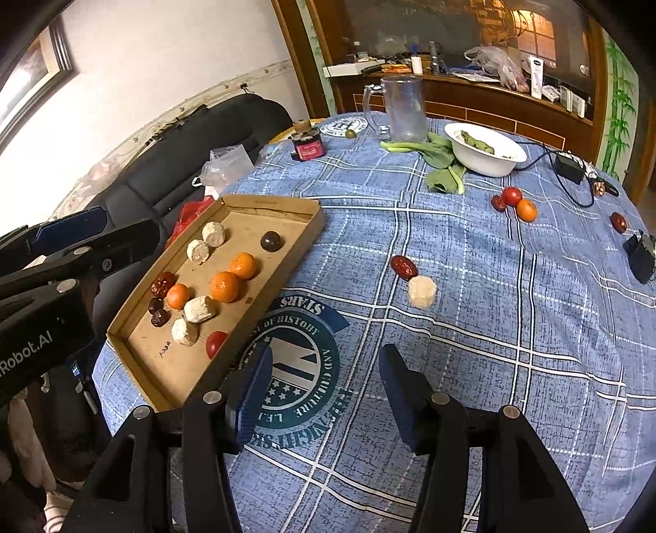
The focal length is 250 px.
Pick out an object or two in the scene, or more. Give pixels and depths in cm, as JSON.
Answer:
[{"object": "round printed emblem", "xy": [294, 369], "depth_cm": 21.9}, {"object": "cherry tomato", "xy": [215, 343], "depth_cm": 22.2}, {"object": "shallow cardboard tray", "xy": [303, 205], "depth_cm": 31.8}, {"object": "dark round fruit", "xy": [271, 241], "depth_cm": 30.8}, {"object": "loose red date", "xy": [404, 267], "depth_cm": 24.4}]

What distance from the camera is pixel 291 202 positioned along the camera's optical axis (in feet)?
1.07

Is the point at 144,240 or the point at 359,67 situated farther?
the point at 359,67

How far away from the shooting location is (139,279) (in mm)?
878

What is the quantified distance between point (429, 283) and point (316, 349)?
0.12 meters

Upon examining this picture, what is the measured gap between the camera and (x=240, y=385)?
0.08 meters

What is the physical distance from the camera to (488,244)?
0.751 feet

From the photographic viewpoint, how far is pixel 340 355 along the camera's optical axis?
219 mm

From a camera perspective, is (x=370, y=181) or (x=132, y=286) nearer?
(x=370, y=181)

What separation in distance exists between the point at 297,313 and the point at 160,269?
23.7cm

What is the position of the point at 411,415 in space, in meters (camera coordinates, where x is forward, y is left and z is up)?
(0.070, -0.028, -0.043)

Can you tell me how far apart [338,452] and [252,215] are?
0.35 meters

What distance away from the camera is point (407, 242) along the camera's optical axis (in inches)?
10.85

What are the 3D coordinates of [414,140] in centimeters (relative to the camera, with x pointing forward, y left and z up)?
(40.7, -17.4, 27.4)

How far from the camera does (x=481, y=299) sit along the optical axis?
21.4 cm

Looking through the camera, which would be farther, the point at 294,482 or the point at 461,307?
the point at 461,307

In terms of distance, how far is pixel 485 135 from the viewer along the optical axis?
33.3 centimetres

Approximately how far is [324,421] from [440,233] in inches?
9.16
